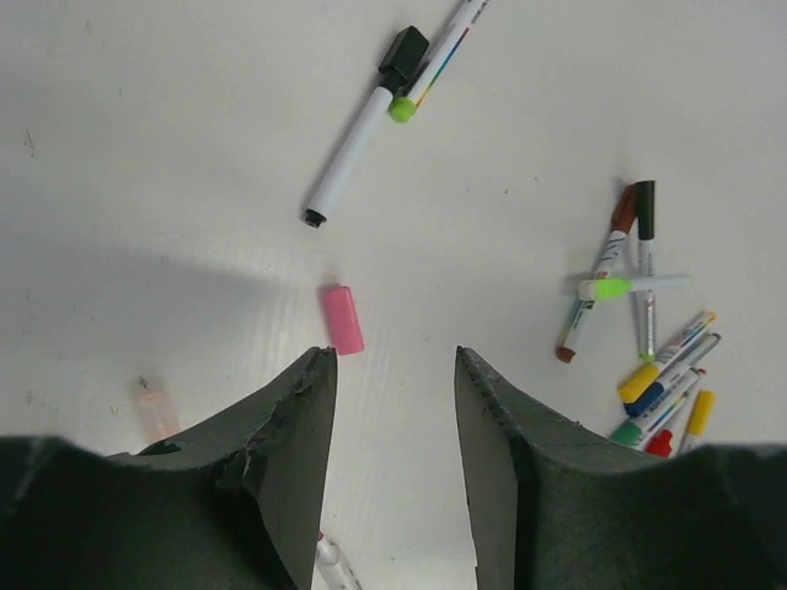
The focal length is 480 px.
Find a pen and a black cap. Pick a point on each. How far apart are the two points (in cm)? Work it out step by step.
Pen: pixel (397, 68), depth ≈ 21.7 cm
Black cap: pixel (643, 189), depth ≈ 32.0 cm
Difference across the image ≈ 16.8 cm
Depth difference = 32.0 - 21.7 = 10.3 cm
Total distance = √(difference across the image² + depth difference²) = √(16.8² + 10.3²) = 19.7 cm
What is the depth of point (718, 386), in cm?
45.8
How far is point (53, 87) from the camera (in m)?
0.16
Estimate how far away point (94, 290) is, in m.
0.17
